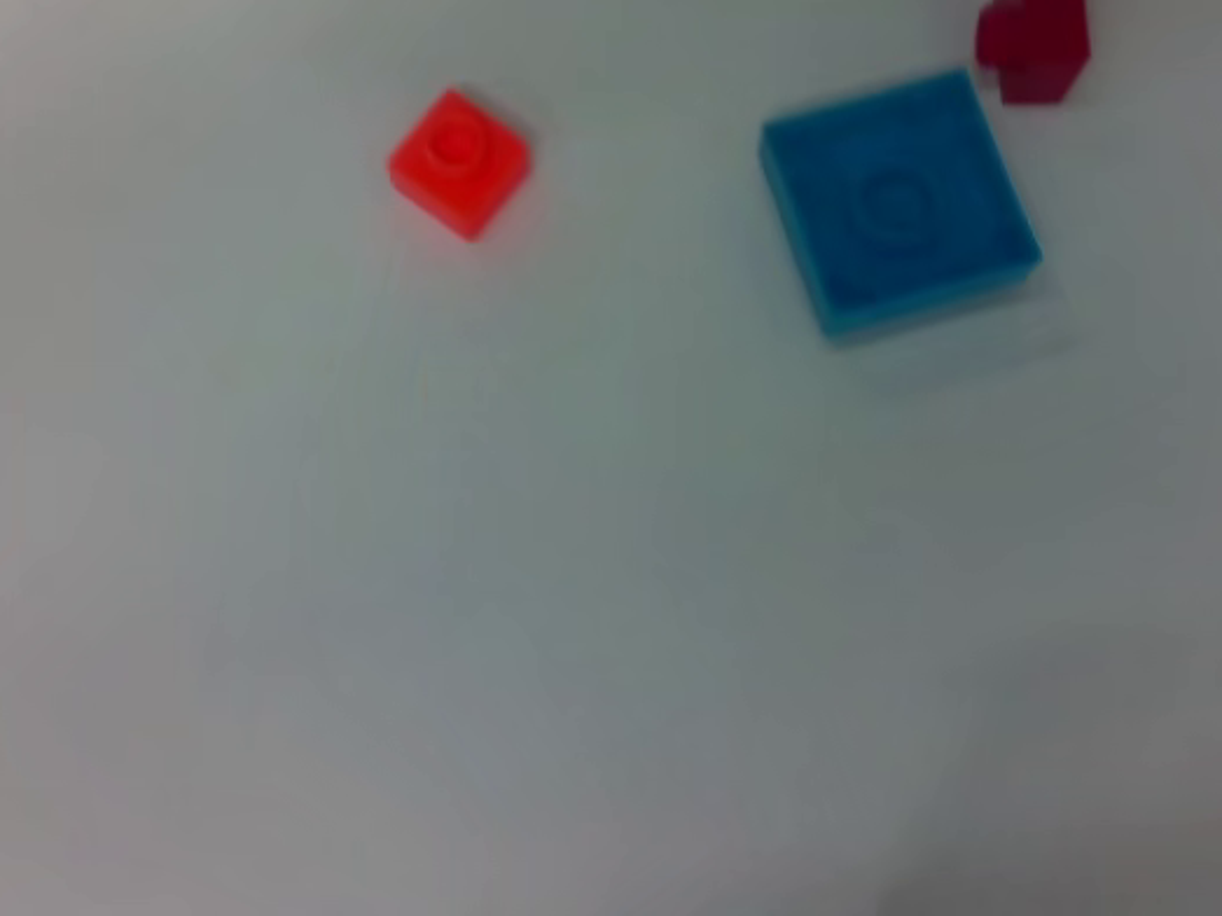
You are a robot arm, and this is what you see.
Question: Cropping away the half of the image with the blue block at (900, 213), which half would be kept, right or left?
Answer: left

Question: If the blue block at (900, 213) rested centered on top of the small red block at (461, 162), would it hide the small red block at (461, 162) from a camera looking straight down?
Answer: yes

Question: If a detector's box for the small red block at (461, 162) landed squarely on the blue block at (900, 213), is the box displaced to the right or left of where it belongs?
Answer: right

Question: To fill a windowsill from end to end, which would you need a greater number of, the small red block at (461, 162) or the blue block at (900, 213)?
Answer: the small red block

